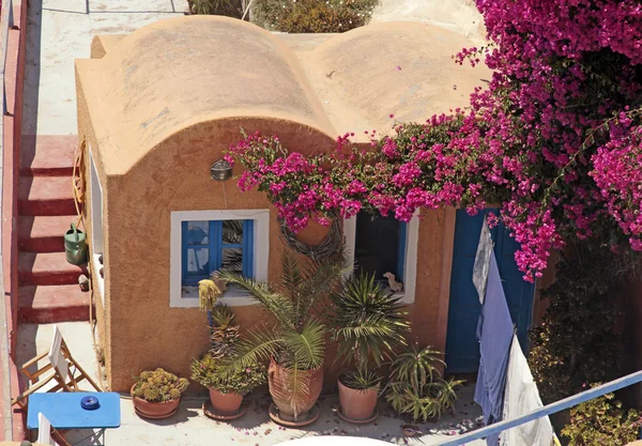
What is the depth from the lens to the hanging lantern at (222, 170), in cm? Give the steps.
Edge pixels: (210, 170), (232, 170)
Real span across the line of sight ≈ 24.6 cm
Apparent span = 232 - 210 = 22 px
Focal length ≈ 1080 px
Depth = focal length · real span / apparent span = 1080 · 24.6 / 22 = 1207.6 cm
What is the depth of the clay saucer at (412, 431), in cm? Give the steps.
Edge pixels: (401, 431), (420, 431)
Real span across the line of sight ≈ 21.7 cm
Apparent span = 420 - 401 = 19 px
Depth = focal length · real span / apparent span = 1080 · 21.7 / 19 = 1233.5 cm
